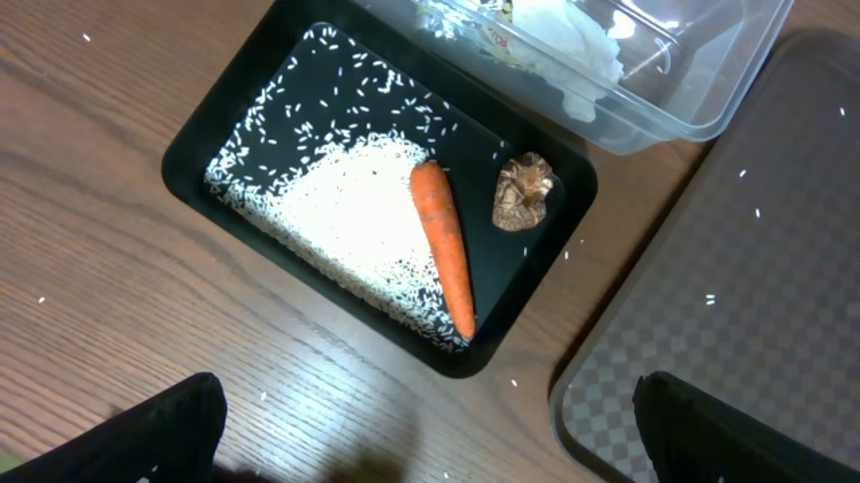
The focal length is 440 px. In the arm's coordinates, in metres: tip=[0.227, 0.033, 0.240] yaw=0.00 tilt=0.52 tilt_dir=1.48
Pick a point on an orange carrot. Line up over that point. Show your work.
Orange carrot: at (444, 248)
Going straight down, the gripper lands at: (414, 304)
Offset right in the picture ≈ 0.022 m
Offset up in the picture ≈ 0.043 m
Picture right, in the arm's axes = (cos(yaw), sin(yaw)) = (cos(0.00), sin(0.00)) = (1.000, 0.000)
Picture up, in the arm's axes = (-sin(yaw), cos(yaw)) = (0.000, 1.000)
Move = offset right × picture right + offset up × picture up = 0.022 × (1.000, 0.000) + 0.043 × (0.000, 1.000) = (0.022, 0.043) m
Target = tip + move = (0.227, 0.033) + (0.022, 0.043) = (0.249, 0.076) m
Distance to move = √(0.022² + 0.043²) = 0.048 m
Lined up before moving (within 0.02 m)? 0.048 ≥ 0.02, so no
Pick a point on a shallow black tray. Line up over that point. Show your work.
Shallow black tray: at (203, 154)
Going straight down, the gripper lands at: (414, 304)
Offset right in the picture ≈ -0.165 m
Offset up in the picture ≈ 0.114 m
Picture right, in the arm's axes = (cos(yaw), sin(yaw)) = (cos(0.00), sin(0.00)) = (1.000, 0.000)
Picture up, in the arm's axes = (-sin(yaw), cos(yaw)) = (0.000, 1.000)
Move = offset right × picture right + offset up × picture up = -0.165 × (1.000, 0.000) + 0.114 × (0.000, 1.000) = (-0.165, 0.114) m
Target = tip + move = (0.227, 0.033) + (-0.165, 0.114) = (0.062, 0.147) m
Distance to move = √((-0.165)² + 0.114²) = 0.201 m
Lined up before moving (within 0.02 m)? 0.201 ≥ 0.02, so no
